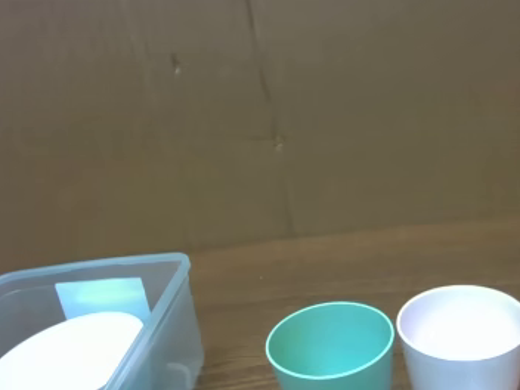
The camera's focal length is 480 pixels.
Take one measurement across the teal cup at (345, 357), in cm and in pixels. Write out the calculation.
Actual size ≈ 7.5 cm
Endpoints: (281, 386), (393, 336)
Apparent size = √((393 - 281)² + (386 - 336)²) = 123 px
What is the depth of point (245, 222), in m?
0.64
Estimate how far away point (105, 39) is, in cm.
54.7
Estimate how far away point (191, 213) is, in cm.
63.7
